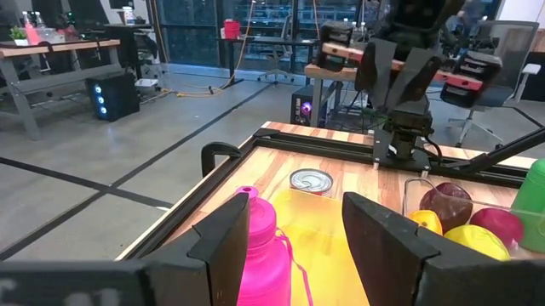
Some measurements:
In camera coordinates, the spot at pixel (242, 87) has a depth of 469 centimeters.
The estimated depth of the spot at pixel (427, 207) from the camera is 46 centimeters.
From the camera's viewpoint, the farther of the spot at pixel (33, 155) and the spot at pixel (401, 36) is the spot at pixel (33, 155).
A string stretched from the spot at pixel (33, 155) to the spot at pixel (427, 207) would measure 314 centimeters.
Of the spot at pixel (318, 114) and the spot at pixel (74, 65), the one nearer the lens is the spot at pixel (318, 114).
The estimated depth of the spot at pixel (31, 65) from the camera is 276 centimeters.
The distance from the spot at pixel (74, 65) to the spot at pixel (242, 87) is 234 centimeters.
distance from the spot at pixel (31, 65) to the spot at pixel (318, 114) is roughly 293 centimeters
